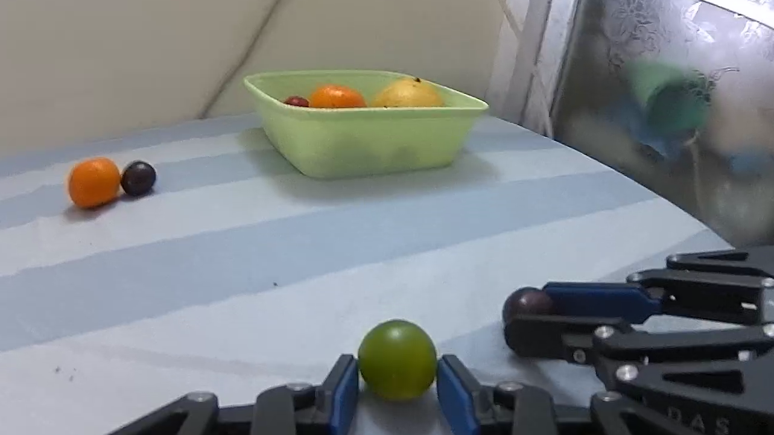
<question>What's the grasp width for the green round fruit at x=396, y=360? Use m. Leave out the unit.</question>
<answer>0.026</answer>
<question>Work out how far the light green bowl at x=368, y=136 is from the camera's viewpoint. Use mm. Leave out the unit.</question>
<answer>291</answer>
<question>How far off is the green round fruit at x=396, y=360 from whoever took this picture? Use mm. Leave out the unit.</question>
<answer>141</answer>
